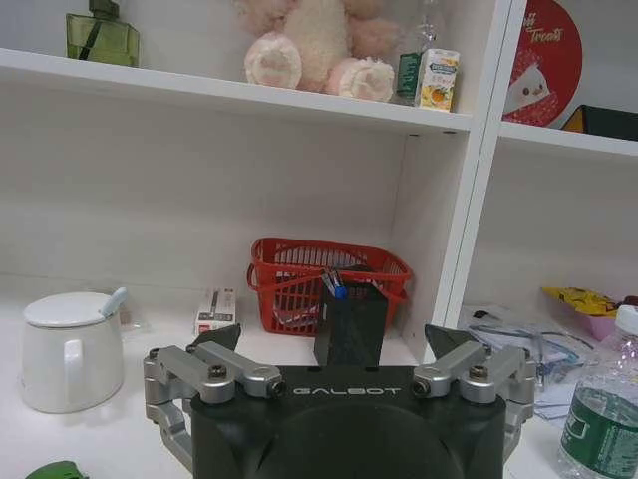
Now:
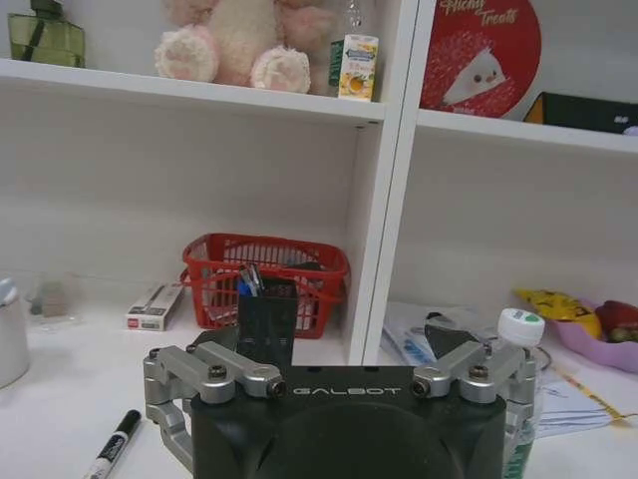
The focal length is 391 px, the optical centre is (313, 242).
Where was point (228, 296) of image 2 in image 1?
[300, 300]
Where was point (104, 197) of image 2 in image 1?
[151, 201]
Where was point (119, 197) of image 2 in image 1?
[167, 201]
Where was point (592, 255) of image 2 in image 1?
[611, 255]
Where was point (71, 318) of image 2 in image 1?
[136, 326]
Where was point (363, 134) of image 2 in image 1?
[419, 141]
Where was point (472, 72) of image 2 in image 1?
[521, 85]
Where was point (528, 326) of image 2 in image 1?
out of view
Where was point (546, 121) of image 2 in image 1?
[587, 132]
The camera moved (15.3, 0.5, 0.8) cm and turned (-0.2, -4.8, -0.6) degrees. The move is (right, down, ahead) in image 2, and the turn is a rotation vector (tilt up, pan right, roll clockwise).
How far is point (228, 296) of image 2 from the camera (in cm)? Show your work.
Match in image 1: (300, 300)
Lens distortion: small
With the camera's turn undone = (300, 300) rotated by (0.2, 4.8, 0.6) degrees = (332, 299)
Disparity in x = 332 - 228 = 104 px
Pixels from centre = 332 - 313 = 19 px
Depth = (focal length * move right - pixels from centre * move ahead) / disparity = (391 * 15.3 - 19 * 0.8) / 104 = (5982.3 - 15.2) / 104 = 5967.1 / 104 = 57.4 cm
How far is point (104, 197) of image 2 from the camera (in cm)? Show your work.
Match in image 1: (151, 201)
Lens distortion: small
With the camera's turn undone = (151, 201) rotated by (0.2, 4.8, 0.6) degrees = (189, 199)
Disparity in x = 189 - 104 = 85 px
Pixels from centre = 189 - 313 = -124 px
Depth = (focal length * move right - pixels from centre * move ahead) / disparity = (391 * 15.3 - (-124) * 0.8) / 85 = (5982.3 - (-99.2)) / 85 = 6081.5 / 85 = 71.5 cm
